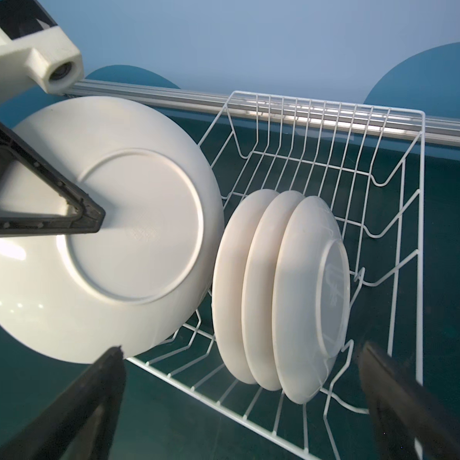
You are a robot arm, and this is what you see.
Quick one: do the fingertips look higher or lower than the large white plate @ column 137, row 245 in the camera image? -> Lower
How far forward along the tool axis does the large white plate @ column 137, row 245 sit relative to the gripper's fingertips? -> 98 mm
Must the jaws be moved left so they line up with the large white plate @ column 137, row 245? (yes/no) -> Yes
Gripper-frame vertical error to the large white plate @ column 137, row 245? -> Down by 20 mm
